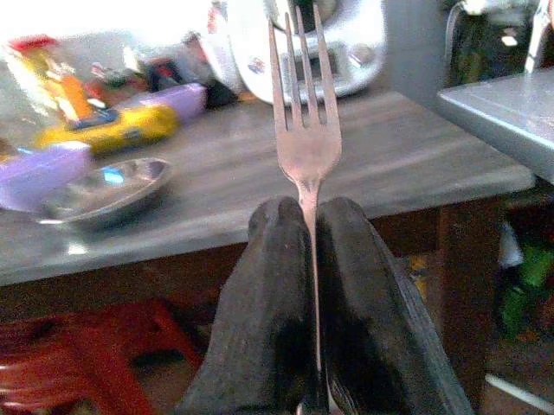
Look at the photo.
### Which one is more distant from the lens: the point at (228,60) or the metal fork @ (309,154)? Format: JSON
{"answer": "point at (228,60)"}

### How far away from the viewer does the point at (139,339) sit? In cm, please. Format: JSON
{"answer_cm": 74.2}

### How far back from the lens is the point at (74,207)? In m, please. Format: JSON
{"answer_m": 0.419}

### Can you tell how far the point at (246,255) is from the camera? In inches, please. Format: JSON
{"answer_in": 2.9}

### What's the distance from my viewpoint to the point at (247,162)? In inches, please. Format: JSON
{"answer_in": 17.9}

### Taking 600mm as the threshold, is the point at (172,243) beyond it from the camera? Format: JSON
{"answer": false}

